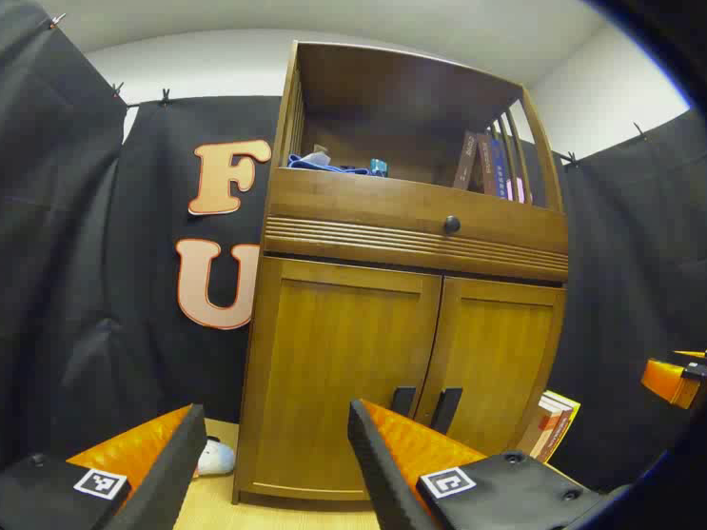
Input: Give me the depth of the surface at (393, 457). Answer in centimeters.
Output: 9.5 centimeters
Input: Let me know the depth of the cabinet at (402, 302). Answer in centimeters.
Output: 45.7 centimeters
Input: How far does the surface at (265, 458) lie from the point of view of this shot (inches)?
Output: 16.5 inches
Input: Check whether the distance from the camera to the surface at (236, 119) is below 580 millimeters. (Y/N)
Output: N
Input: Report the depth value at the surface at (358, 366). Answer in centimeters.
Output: 44.4 centimeters
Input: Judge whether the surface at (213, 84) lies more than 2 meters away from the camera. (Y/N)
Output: N
